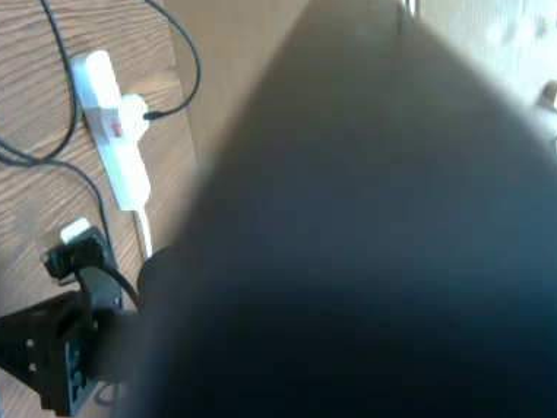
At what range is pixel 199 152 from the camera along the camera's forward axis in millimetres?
978

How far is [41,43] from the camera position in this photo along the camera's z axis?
50.4 cm

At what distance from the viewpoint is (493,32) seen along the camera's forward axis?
820mm

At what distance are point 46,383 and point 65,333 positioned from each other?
0.141ft

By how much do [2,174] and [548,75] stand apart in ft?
2.866

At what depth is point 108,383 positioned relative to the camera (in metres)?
0.369

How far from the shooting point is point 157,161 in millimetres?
787

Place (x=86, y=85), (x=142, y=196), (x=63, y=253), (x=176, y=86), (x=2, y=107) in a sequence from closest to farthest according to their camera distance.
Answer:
(x=63, y=253), (x=2, y=107), (x=86, y=85), (x=142, y=196), (x=176, y=86)

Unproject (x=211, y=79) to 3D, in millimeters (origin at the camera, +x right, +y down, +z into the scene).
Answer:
(-127, -247, 914)

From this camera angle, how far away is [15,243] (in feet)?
1.479

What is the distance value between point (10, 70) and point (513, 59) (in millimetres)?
791

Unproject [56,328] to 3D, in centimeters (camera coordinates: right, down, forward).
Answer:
(-15.8, 8.5, 35.0)

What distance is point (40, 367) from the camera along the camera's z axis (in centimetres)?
35.9

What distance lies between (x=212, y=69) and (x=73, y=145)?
0.417 meters

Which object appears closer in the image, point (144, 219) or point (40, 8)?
point (40, 8)

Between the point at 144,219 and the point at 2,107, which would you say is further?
the point at 144,219

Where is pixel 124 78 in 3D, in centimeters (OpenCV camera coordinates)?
(-21.6, -18.5, 68.5)

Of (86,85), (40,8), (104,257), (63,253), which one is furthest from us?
(86,85)

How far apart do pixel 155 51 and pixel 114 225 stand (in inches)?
12.91

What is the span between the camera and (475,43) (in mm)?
830

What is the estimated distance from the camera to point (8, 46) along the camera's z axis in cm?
45.6

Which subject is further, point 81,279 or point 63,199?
point 63,199

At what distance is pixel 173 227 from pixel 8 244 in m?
0.396
